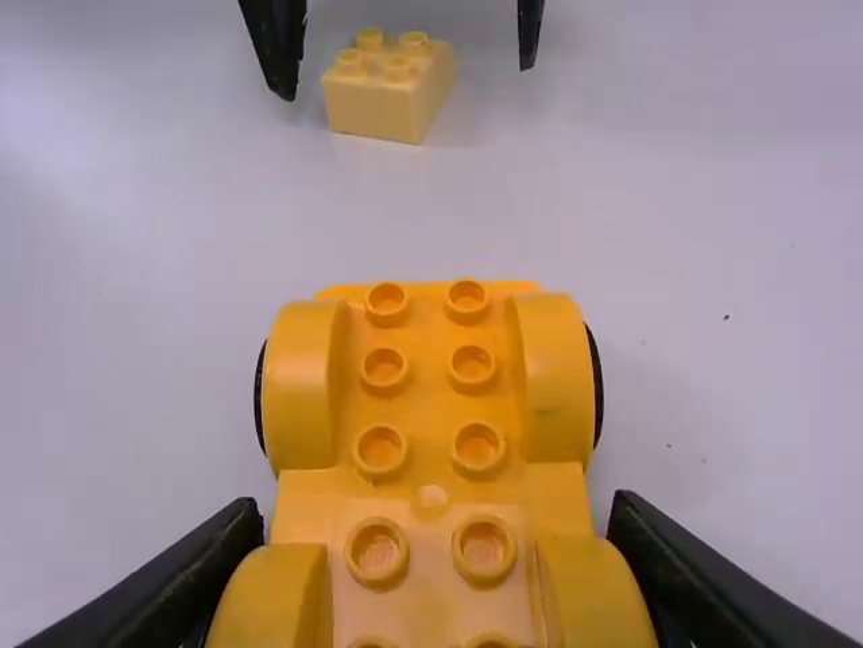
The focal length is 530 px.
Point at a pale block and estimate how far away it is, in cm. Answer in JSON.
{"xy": [376, 101], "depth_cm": 17.2}
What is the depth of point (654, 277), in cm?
14.0
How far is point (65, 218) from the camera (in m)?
0.166
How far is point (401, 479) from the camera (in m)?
0.091
